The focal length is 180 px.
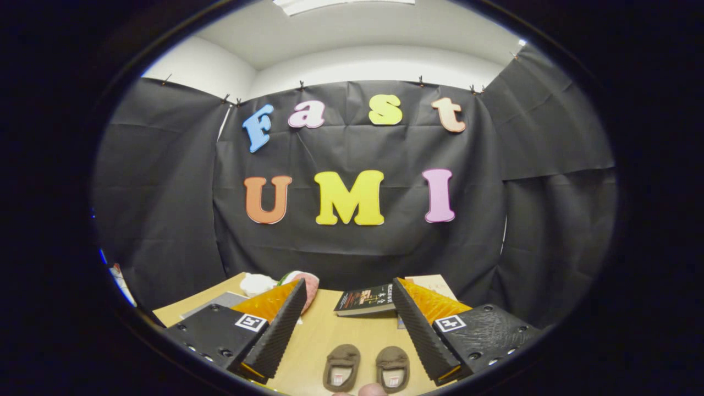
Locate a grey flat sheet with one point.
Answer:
(222,300)

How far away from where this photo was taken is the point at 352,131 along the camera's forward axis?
34.65 inches

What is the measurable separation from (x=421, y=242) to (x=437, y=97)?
100.7cm

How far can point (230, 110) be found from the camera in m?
0.968

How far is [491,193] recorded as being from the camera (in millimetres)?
783

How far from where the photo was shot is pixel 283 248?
89.5 cm

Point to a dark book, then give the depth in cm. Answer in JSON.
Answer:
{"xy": [366, 300], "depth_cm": 56.5}

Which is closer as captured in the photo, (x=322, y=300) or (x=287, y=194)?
(x=322, y=300)

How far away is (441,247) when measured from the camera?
83.2 cm

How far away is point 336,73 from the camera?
921 mm

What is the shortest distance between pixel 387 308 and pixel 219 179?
125.7cm

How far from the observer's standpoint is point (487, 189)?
2.598 ft

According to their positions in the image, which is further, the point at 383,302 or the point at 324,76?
the point at 324,76

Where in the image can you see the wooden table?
(325, 336)

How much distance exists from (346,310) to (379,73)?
1.503 meters

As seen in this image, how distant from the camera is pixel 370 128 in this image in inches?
34.26

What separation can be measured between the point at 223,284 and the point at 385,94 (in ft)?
5.077

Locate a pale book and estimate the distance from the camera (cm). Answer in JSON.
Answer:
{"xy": [435, 285], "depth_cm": 54.8}

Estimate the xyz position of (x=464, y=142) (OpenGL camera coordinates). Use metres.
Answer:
(0.608, 0.385, -0.816)

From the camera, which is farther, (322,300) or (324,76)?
(324,76)

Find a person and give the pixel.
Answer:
(372, 390)

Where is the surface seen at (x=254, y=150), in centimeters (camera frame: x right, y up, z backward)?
(-65.2, 36.8, -95.0)
